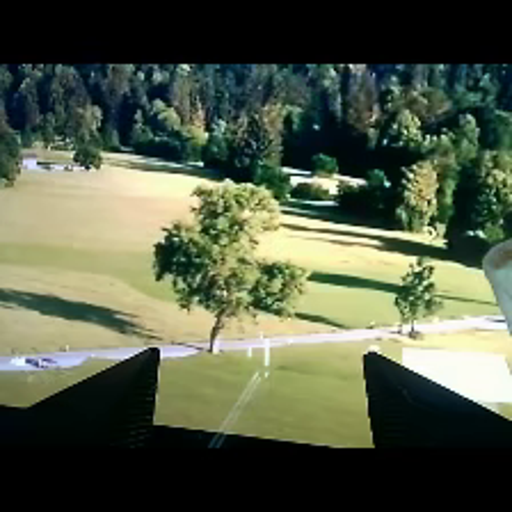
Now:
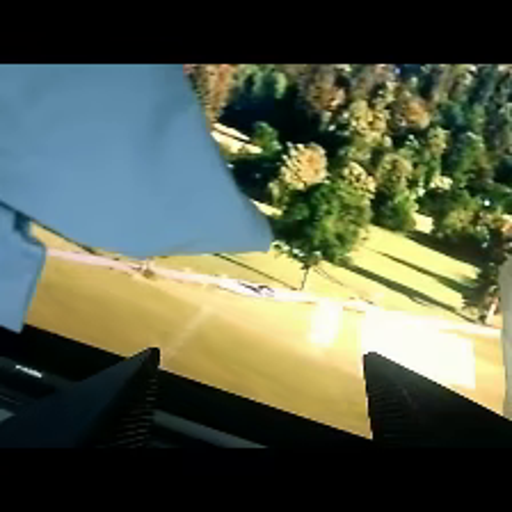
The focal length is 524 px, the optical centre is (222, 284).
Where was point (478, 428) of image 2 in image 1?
on the gripper
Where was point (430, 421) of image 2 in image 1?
on the gripper
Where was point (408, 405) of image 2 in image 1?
on the gripper
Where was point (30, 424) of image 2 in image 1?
on the gripper
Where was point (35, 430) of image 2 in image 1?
on the gripper
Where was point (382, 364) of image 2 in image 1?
on the gripper
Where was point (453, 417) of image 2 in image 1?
on the gripper
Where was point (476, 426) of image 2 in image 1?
on the gripper
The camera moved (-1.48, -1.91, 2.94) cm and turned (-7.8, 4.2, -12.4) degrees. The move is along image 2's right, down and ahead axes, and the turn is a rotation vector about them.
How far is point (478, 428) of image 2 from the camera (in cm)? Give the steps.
In image 1: it moves with the camera, so can't triangulate
Estimated depth ≈ 10.8 cm
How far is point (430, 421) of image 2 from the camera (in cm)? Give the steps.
In image 1: it moves with the camera, so can't triangulate
Estimated depth ≈ 11.9 cm
